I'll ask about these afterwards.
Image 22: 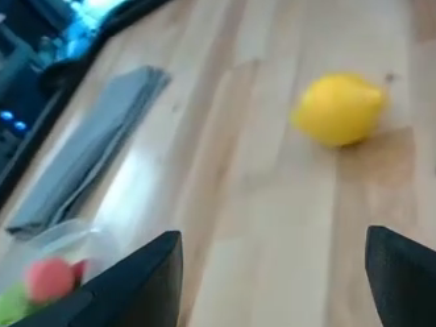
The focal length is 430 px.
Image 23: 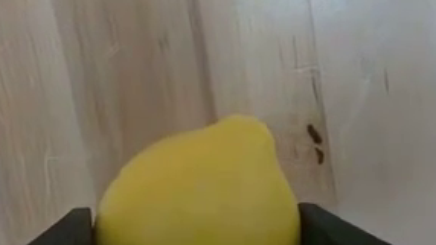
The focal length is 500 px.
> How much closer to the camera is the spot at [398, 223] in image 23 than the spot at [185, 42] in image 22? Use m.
0.432
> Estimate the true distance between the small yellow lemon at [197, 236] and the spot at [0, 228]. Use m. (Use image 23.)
0.066
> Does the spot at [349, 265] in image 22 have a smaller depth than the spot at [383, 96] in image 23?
No.
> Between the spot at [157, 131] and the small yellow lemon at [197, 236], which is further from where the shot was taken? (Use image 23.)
spot at [157, 131]
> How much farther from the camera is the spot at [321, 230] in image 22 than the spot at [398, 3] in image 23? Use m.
0.120
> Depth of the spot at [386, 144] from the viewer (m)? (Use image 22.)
0.253
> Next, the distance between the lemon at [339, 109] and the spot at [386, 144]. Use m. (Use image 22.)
0.036
